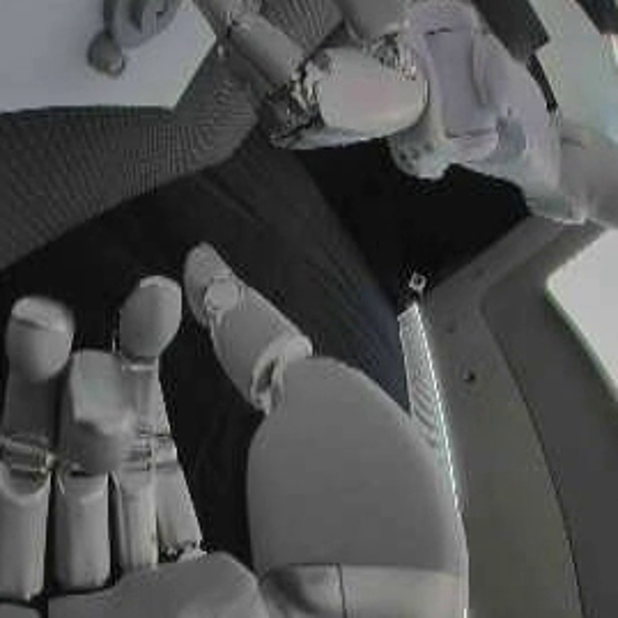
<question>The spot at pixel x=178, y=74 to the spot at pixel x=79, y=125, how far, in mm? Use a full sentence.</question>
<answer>The 3D distance between the spot at pixel x=178, y=74 and the spot at pixel x=79, y=125 comes to 118 millimetres.</answer>
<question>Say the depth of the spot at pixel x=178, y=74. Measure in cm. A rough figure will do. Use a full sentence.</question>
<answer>From the viewpoint of this photo, the spot at pixel x=178, y=74 is 27 centimetres away.</answer>
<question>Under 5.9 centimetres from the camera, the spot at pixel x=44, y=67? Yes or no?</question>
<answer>no</answer>
